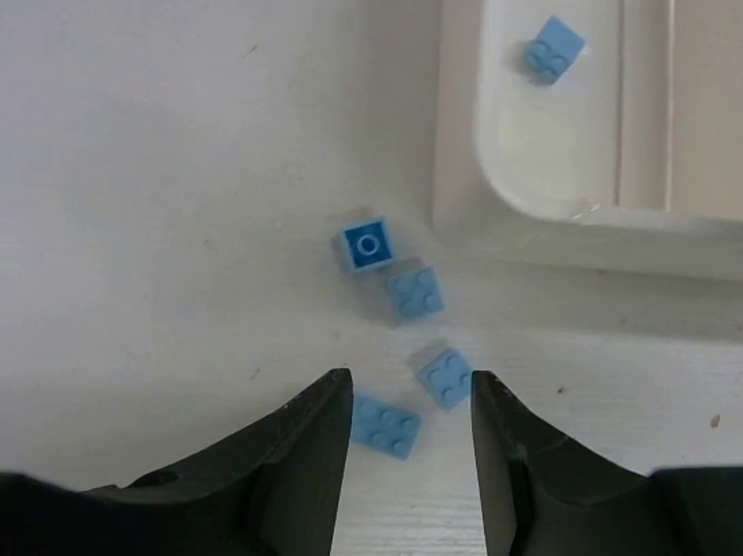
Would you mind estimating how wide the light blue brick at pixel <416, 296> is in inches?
0.6

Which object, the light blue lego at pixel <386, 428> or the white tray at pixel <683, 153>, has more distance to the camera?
white tray

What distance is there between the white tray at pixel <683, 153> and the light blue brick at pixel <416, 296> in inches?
4.9

